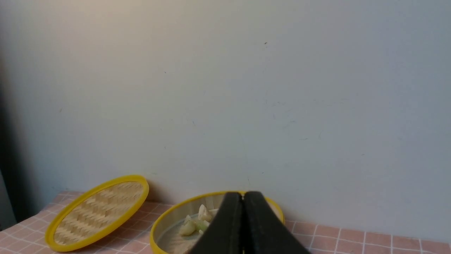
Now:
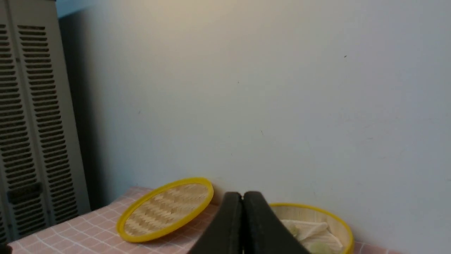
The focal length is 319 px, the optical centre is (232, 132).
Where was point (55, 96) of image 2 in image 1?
out of view
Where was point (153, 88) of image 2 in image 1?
[74, 84]
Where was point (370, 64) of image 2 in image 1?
[287, 53]
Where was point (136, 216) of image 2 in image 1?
[67, 223]
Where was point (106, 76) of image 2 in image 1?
[18, 75]
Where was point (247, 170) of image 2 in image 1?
[181, 163]
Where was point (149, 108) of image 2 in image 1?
[71, 107]
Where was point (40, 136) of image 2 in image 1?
out of view
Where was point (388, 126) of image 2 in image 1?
[307, 110]
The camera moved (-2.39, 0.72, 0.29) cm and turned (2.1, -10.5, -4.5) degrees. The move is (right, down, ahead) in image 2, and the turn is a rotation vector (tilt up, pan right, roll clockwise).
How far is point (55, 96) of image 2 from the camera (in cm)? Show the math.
Match in image 1: out of view, so can't triangulate
Depth by eye: about 111.9 cm
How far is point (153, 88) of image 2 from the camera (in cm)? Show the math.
Match in image 1: (74, 84)
Lens distortion: small
With the camera's turn undone = (74, 84) rotated by (-2.1, 10.5, 4.5) degrees = (145, 90)
Parallax in x = 145 - 153 = -8 px, too small to triangulate
Depth by eye: about 97.5 cm
